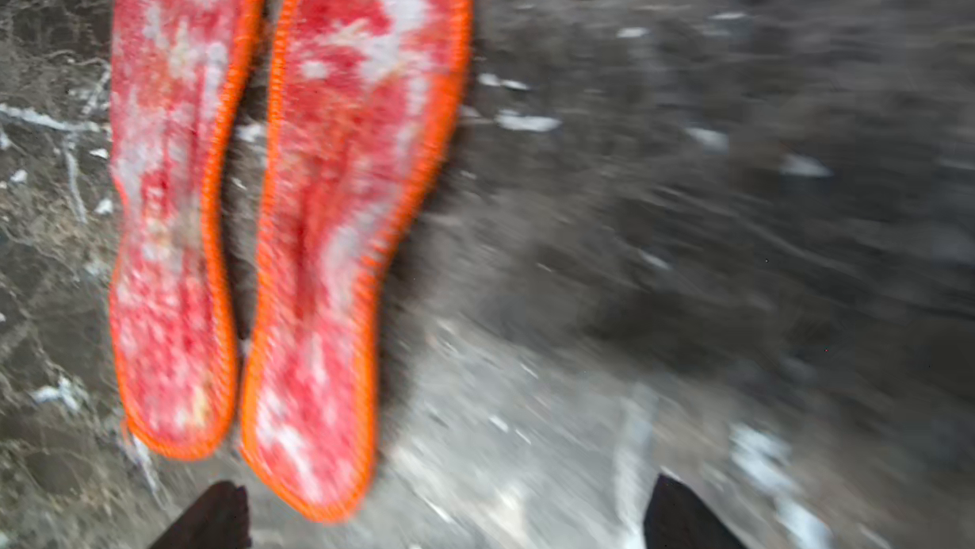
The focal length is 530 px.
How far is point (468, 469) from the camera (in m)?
0.185
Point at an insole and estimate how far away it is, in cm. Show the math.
Pixel: (372, 32)
Opposite edges: (268, 155), (427, 191)
Size in the image = √((427 − 268)² + (191 − 155)²) = 163 px
Actual size ≈ 6.0 cm
Distance = focal length × actual size ÷ size in the image = 530 × 6.0 ÷ 163 = 19.5 cm
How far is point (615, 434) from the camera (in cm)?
17.3
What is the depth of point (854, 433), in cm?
15.5
